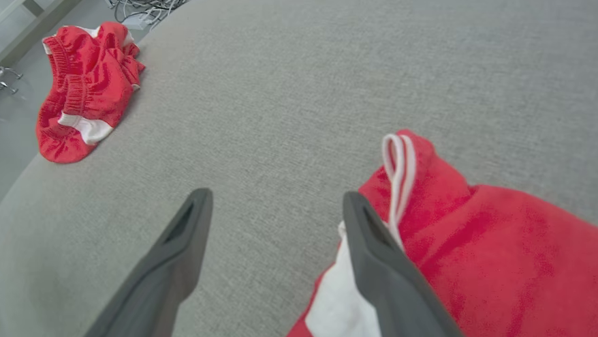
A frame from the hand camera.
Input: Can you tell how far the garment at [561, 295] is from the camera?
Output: 11.6 cm.
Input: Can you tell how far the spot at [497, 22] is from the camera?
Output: 23.4 cm.
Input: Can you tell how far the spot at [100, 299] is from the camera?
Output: 23.1 cm.
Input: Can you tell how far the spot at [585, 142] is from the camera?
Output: 16.1 cm.
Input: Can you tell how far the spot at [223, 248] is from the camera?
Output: 20.6 cm.
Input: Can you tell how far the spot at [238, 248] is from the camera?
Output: 20.1 cm.
